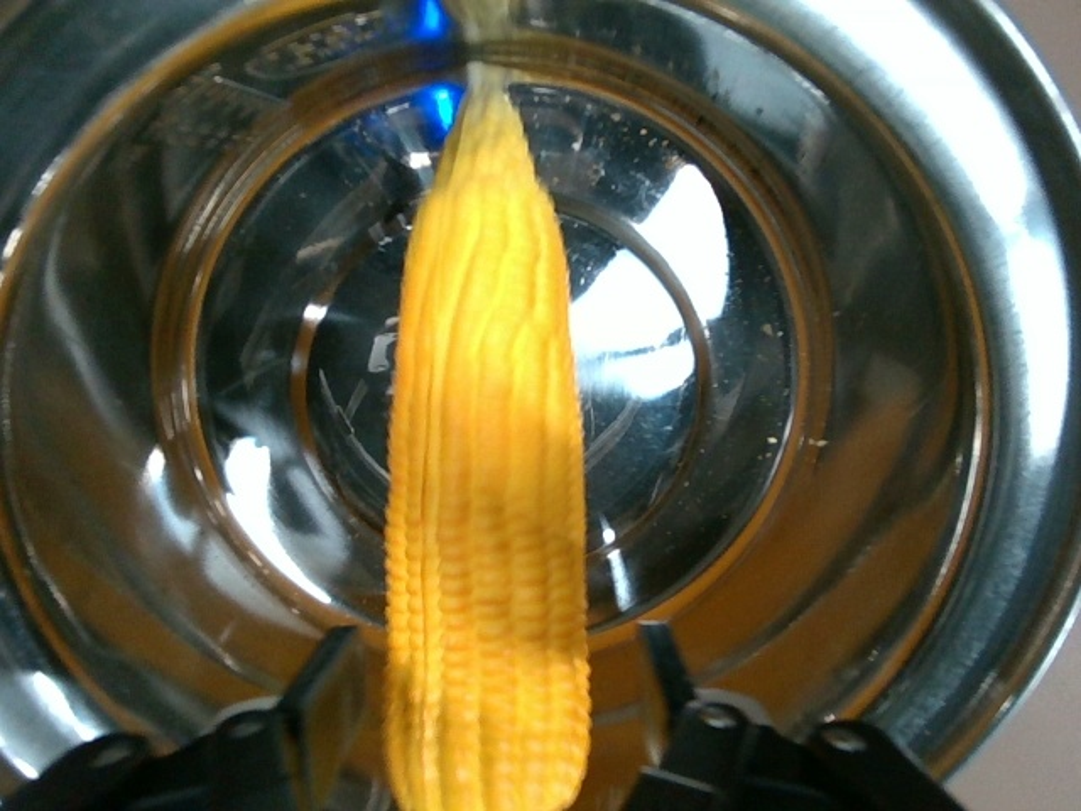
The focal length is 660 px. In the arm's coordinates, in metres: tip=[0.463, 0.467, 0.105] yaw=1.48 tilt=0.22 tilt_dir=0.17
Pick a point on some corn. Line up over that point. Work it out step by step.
Corn: at (485, 730)
Spot straight below the gripper: (501, 643)
Gap right in the picture ≈ -0.004 m
Gap up in the picture ≈ -0.017 m
Picture right, in the arm's axes = (cos(yaw), sin(yaw)) = (cos(1.48), sin(1.48)) = (0.091, 0.996)
Picture up, in the arm's axes = (-sin(yaw), cos(yaw)) = (-0.996, 0.091)
Move = gap right * picture right + gap up * picture up = -0.004 * (0.091, 0.996) + (-0.017) * (-0.996, 0.091) = (0.017, -0.006) m
Goal = tip + move = (0.463, 0.467) + (0.017, -0.006) = (0.480, 0.461) m
Distance to move = sqrt(0.017^2 + (-0.006)^2) = 0.018 m
Lined up to begin with (within 0.02 m)? 0.018 < 0.02, so yes
